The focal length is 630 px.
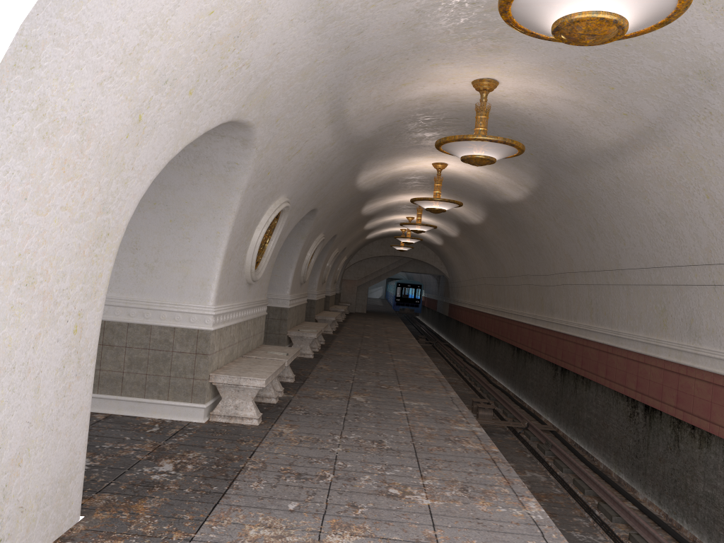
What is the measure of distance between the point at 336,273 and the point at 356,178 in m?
14.4

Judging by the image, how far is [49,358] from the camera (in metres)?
3.32

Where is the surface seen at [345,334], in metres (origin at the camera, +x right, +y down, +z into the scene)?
(-0.51, 1.91, 19.15)

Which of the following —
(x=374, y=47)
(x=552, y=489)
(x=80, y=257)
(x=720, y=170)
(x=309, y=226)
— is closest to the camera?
(x=80, y=257)

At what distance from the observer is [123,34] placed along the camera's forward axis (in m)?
2.90

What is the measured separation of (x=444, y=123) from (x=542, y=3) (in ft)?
18.6

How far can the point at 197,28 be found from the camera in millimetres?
3419

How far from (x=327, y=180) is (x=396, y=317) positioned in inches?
899

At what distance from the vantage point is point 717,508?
22.8 ft

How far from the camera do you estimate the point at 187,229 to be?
258 inches

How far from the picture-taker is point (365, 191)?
1355 cm

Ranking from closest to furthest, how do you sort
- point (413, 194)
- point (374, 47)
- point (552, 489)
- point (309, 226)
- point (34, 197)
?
point (34, 197) < point (374, 47) < point (552, 489) < point (309, 226) < point (413, 194)

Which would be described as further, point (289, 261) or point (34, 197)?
point (289, 261)

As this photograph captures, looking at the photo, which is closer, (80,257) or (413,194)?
(80,257)

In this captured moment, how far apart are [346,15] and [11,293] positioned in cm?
303

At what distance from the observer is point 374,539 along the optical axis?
3.99 metres

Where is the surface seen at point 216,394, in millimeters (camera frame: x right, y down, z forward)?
(-1647, 1390, 7106)

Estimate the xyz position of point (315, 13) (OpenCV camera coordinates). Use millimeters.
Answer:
(-319, -1775, 4319)

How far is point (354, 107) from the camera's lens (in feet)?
23.0

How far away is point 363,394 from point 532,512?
14.9 ft

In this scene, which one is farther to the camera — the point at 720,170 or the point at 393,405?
the point at 393,405

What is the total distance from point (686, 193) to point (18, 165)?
6.58 meters

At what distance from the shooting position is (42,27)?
2.40 meters
